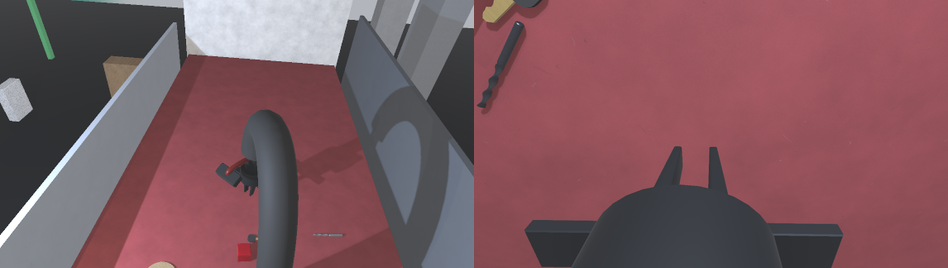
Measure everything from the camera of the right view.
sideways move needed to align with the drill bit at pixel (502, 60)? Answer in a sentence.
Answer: Measured left/right from the fingertips, the drill bit at pixel (502, 60) sits 12.6 cm left.
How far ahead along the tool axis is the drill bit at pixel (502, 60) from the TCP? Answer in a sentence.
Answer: Measured along the approach axis, the fingertips are short of the drill bit at pixel (502, 60) by 2.7 cm.
